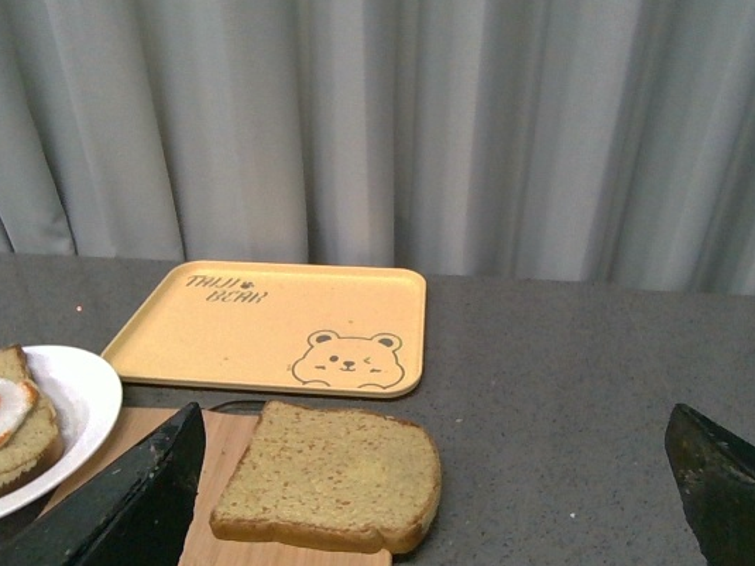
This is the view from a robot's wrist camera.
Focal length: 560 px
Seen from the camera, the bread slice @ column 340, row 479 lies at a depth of 39 centimeters.
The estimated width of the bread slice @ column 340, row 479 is 14 centimeters.
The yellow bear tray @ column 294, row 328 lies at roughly 61 centimeters from the camera.
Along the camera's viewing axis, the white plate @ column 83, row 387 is 48 centimeters out.
